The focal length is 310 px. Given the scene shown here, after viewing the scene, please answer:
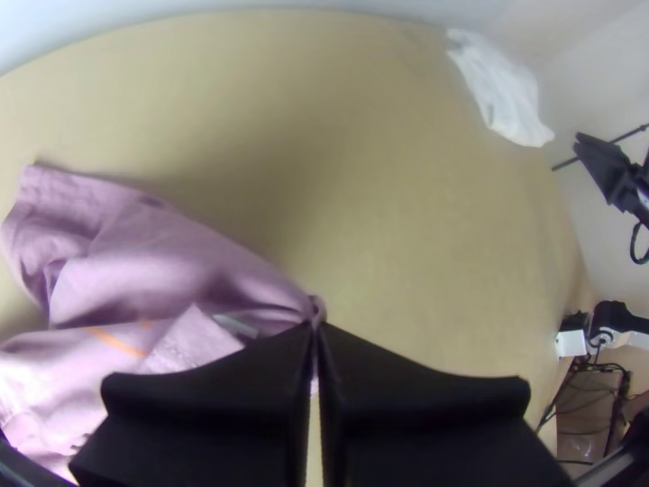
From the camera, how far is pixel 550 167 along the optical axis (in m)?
0.598

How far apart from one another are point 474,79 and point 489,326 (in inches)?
17.29

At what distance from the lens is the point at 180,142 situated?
9.56 inches

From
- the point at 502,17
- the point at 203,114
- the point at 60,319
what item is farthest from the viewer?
the point at 502,17

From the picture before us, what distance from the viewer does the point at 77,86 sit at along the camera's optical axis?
205 millimetres

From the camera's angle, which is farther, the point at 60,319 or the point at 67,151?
the point at 67,151

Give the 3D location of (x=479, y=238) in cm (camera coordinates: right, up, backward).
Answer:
(20.7, 0.7, -38.1)

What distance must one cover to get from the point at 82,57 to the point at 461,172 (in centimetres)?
49.9

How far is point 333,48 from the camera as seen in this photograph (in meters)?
0.360

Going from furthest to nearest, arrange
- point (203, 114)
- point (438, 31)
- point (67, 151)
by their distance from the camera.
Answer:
1. point (438, 31)
2. point (203, 114)
3. point (67, 151)

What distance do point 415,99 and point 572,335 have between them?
1.608ft

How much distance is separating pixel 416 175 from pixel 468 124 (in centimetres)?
19.7

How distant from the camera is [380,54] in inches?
15.76

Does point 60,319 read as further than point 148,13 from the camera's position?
No

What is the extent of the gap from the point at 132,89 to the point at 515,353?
1.877 feet

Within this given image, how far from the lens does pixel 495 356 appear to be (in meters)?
0.348

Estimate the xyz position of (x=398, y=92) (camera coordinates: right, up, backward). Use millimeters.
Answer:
(105, 210, -389)

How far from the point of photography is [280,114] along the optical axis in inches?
11.57

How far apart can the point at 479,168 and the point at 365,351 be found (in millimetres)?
444

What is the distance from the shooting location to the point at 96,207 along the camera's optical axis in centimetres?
18.6

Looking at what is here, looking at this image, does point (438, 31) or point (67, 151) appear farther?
point (438, 31)

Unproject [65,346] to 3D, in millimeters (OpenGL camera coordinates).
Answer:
(-189, -75, -159)

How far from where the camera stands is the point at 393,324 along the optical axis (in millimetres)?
289
